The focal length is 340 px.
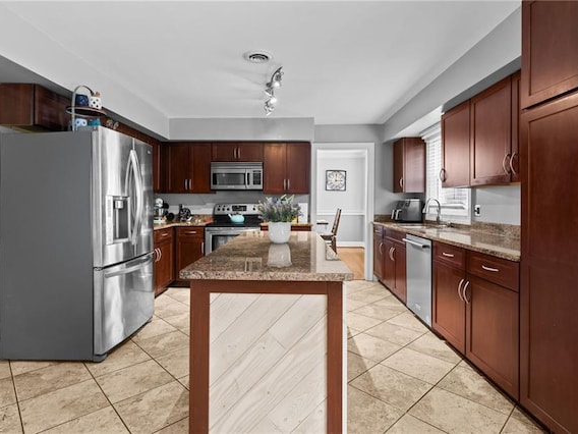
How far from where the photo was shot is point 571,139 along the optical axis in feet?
5.07

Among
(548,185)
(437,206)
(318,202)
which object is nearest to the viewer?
(548,185)

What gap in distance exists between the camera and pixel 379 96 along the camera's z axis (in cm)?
390

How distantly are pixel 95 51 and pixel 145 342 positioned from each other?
250cm

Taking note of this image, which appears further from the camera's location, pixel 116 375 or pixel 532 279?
pixel 116 375

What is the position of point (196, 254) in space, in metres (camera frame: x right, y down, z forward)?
(-1.31, 0.53, 4.79)

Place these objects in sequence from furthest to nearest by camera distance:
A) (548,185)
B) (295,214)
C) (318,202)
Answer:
(318,202) > (295,214) > (548,185)

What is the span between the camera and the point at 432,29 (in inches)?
94.4

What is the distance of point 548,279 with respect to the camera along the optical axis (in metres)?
1.68

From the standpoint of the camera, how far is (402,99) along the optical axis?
4.02 m

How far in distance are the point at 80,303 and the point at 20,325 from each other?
19.1 inches

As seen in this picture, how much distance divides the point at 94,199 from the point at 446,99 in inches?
124

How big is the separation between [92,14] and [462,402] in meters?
3.44

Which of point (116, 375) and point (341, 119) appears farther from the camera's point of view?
point (341, 119)

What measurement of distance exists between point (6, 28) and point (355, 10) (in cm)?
225

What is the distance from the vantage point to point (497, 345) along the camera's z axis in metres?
2.13

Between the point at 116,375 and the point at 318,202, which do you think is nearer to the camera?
the point at 116,375

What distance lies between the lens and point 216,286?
59.6 inches

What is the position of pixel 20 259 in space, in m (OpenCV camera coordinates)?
(-2.04, 0.32, 2.57)

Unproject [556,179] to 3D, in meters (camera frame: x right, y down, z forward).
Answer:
(1.31, -0.18, 1.63)

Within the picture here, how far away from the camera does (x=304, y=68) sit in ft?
10.3

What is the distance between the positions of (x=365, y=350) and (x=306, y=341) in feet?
4.92

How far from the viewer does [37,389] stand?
2209mm
